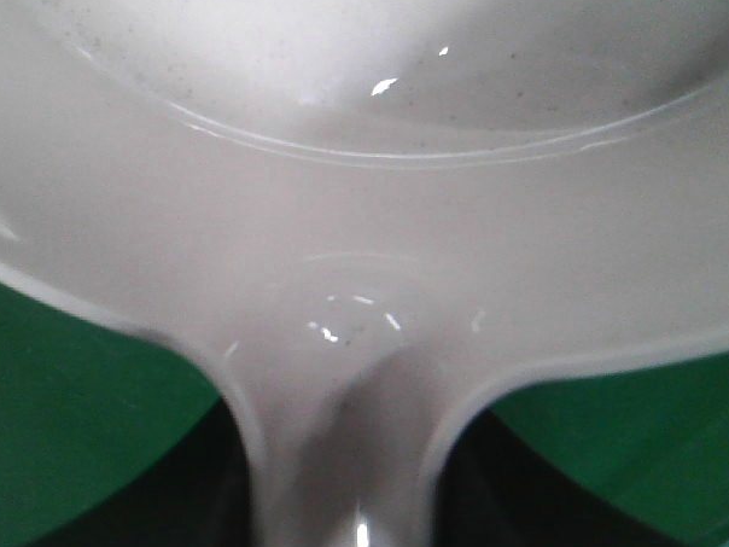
What's the camera depth reading for point (219, 361)?
A) 4in B) 12in C) 7in D) 22in
-> A
Compute the depth of point (211, 161) in camera coordinates.
A) 10in B) 5in C) 7in
-> B
i need the depth for point (698, 534)
A) 7in B) 11in
-> A
Quick one: point (523, 395) nearer the lens than point (322, 249)?
A) Yes B) No
-> B
